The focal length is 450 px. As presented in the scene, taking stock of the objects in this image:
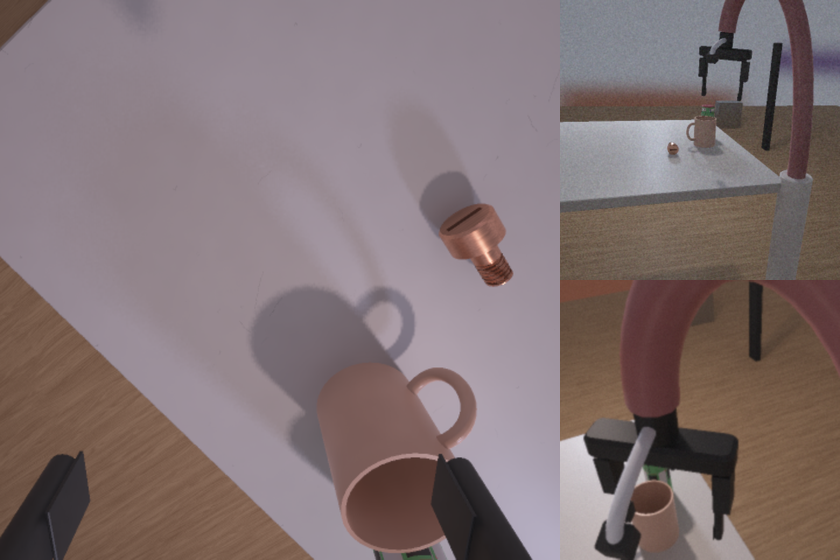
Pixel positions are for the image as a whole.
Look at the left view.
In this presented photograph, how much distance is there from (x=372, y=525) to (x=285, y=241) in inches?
8.21

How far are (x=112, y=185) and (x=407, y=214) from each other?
0.208 m

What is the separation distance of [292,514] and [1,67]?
0.428 m

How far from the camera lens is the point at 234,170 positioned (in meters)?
0.307

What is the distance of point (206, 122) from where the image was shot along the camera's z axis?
294mm

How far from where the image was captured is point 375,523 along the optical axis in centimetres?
31.8

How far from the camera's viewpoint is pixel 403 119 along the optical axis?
0.303m

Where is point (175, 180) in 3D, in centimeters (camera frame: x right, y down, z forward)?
(-7.2, -6.8, 30.6)

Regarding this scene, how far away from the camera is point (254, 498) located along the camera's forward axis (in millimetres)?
413

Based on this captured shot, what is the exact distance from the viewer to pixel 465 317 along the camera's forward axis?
361mm

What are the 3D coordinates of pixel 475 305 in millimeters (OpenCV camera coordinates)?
(152, 19, 357)

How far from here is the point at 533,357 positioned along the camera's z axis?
378 millimetres

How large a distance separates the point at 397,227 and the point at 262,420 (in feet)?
0.636

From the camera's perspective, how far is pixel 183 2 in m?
0.269

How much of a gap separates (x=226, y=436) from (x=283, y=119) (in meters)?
0.261

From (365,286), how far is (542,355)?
0.164 meters

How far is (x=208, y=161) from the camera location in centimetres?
30.3

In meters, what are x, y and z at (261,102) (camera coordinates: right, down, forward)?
(-0.012, -0.117, 0.292)
